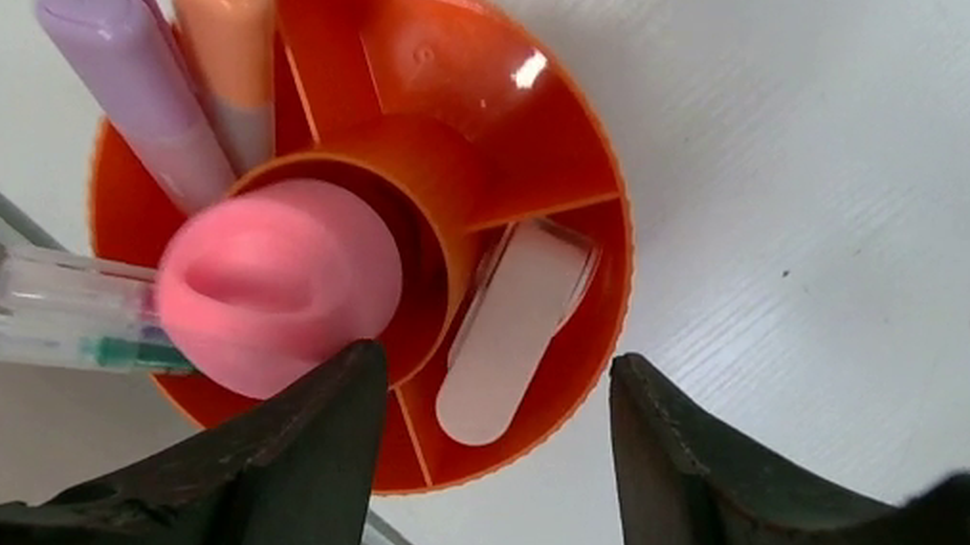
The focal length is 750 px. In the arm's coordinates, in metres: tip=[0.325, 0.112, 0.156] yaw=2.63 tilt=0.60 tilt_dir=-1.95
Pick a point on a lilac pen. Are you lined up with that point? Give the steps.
Lilac pen: pixel (110, 35)
Spot straight below the gripper: (522, 282)
Gap right in the picture ≈ -0.079 m
Gap up in the picture ≈ 0.063 m
Picture right, in the arm's axes = (cos(yaw), sin(yaw)) = (cos(2.63), sin(2.63)) = (-0.872, 0.490)
Picture up, in the arm's axes = (-sin(yaw), cos(yaw)) = (-0.490, -0.872)
Move = gap right × picture right + gap up × picture up = -0.079 × (-0.872, 0.490) + 0.063 × (-0.490, -0.872) = (0.038, -0.094) m
Goal = tip + move = (0.325, 0.112) + (0.038, -0.094) = (0.363, 0.018) m
Length of the move = √(0.038² + (-0.094)²) = 0.101 m
Lined up (within 0.02 m)? 0.101 ≥ 0.02, so no
